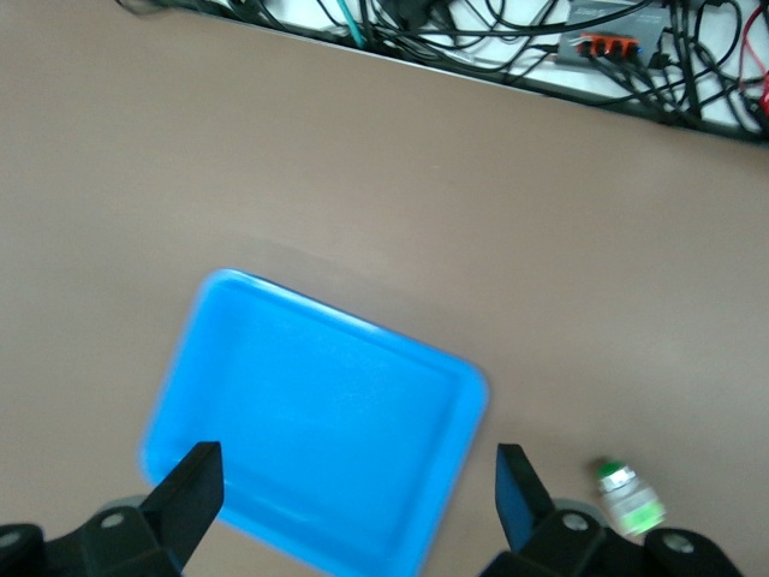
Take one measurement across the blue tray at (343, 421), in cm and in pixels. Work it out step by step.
Actual size ~ 33.9 cm
Opposite edges: (168, 374), (451, 488)
Size in pixels = sqrt((451 - 168)**2 + (488 - 374)**2) = 305 px
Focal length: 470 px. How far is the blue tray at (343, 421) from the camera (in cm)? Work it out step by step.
Distance = focal length * actual size / size in pixels = 470 * 33.9 / 305 = 52.2 cm
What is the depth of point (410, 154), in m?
0.525
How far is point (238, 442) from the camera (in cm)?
53.7
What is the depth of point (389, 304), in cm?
52.1
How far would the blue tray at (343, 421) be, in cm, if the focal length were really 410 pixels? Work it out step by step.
Distance = focal length * actual size / size in pixels = 410 * 33.9 / 305 = 45.6 cm
